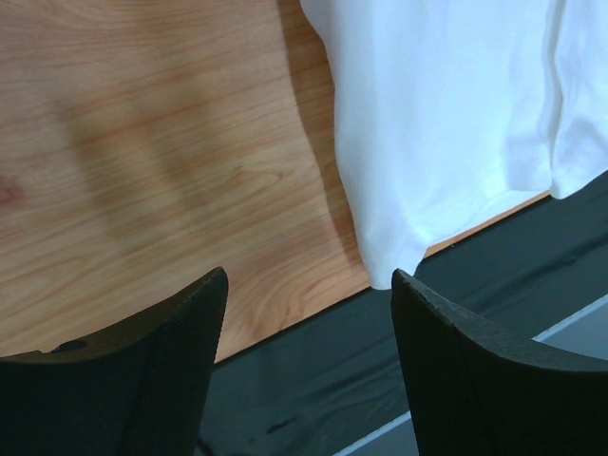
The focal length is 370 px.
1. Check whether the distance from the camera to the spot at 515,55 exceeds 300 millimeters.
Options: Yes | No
No
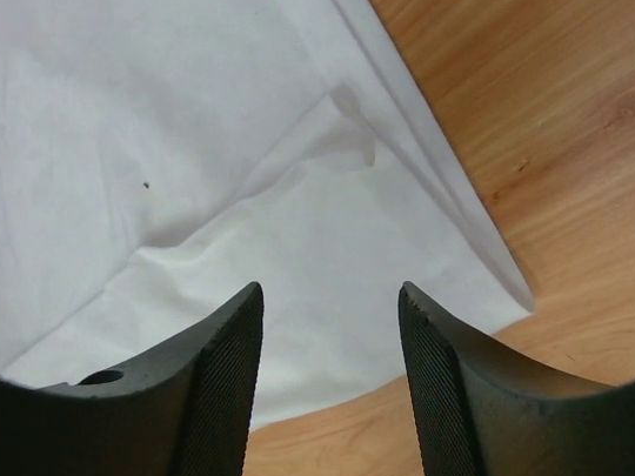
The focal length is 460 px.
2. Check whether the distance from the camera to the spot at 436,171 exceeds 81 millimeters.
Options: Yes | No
Yes
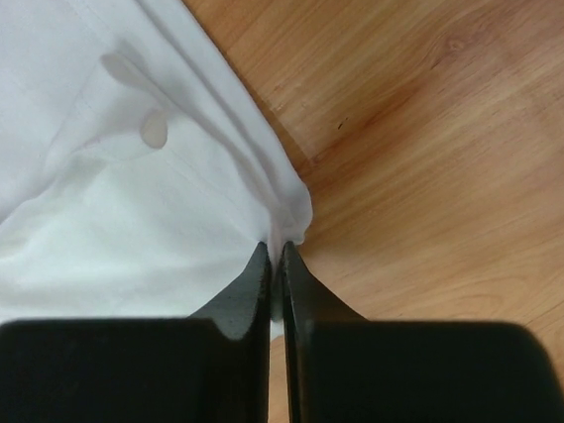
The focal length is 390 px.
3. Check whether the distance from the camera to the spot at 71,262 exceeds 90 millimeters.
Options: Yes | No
Yes
